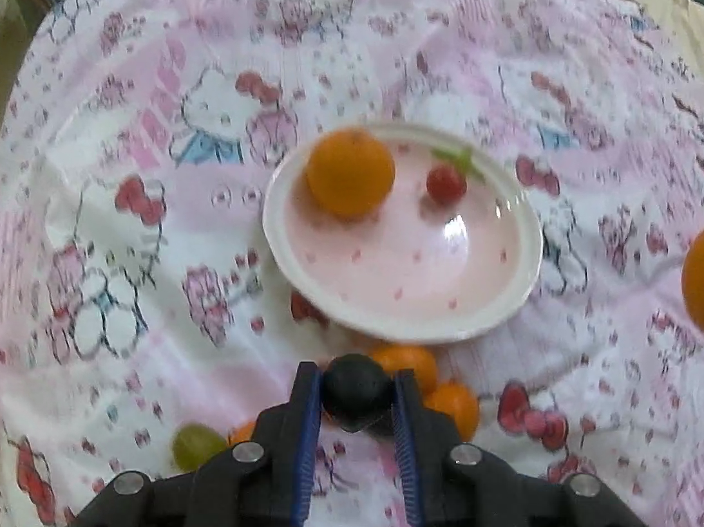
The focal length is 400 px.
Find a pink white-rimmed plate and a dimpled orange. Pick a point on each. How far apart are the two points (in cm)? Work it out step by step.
Pink white-rimmed plate: pixel (422, 273), depth ≈ 27.4 cm
Dimpled orange: pixel (350, 168), depth ≈ 25.8 cm
Offset in the image plane ≈ 8.6 cm
Depth offset = 27.4 - 25.8 = 1.6 cm
Distance = sqrt(offset in the image plane^2 + depth offset^2) = sqrt(8.6^2 + 1.6^2) = 8.7 cm
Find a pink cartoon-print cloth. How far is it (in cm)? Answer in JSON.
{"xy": [135, 308], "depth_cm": 22.5}
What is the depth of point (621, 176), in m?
0.33
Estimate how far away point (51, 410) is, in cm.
18.8
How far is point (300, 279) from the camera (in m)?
0.23
